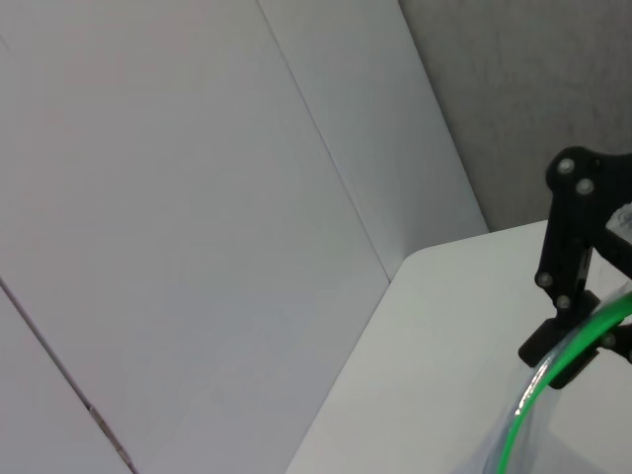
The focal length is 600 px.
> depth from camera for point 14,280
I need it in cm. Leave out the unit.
33.9
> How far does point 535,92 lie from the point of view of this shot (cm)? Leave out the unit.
85.9
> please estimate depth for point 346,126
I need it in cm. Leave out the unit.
69.0
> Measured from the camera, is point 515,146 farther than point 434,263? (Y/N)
Y
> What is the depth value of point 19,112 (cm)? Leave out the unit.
36.1
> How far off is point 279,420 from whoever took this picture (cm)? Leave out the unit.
50.6
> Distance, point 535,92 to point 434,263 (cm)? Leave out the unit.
32.7
